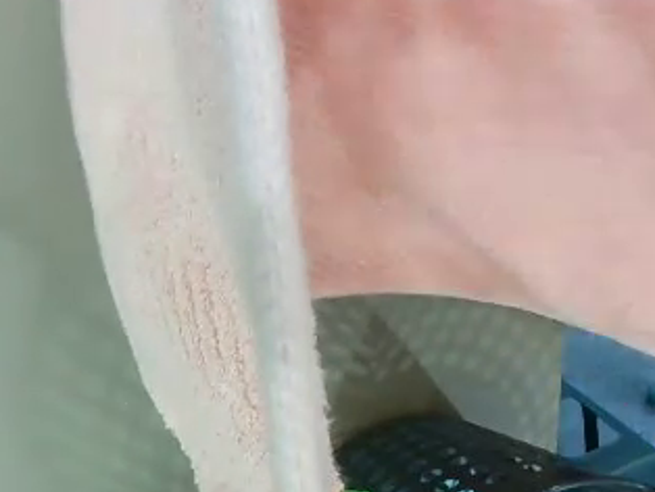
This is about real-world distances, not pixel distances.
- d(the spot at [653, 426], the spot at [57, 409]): 1.81 m
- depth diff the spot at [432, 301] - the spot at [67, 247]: 0.10 m
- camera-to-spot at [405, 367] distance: 0.57 m
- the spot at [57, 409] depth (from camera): 0.48 m
